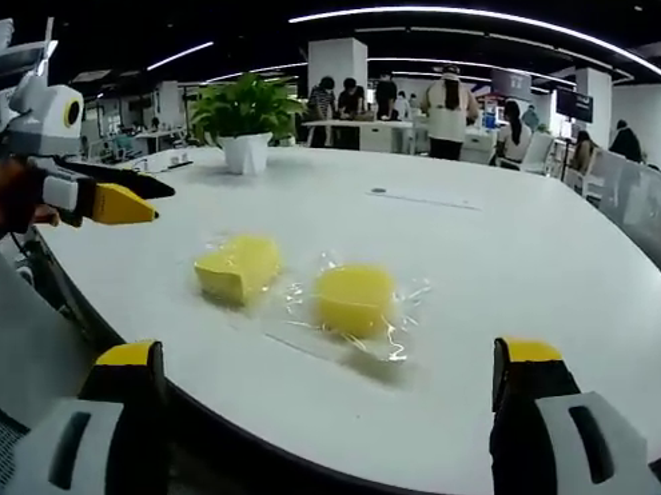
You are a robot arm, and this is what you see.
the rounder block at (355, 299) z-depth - 25 centimetres
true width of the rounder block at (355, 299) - 7 centimetres
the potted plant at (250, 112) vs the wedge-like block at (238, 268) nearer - The wedge-like block
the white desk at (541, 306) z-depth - 26 centimetres
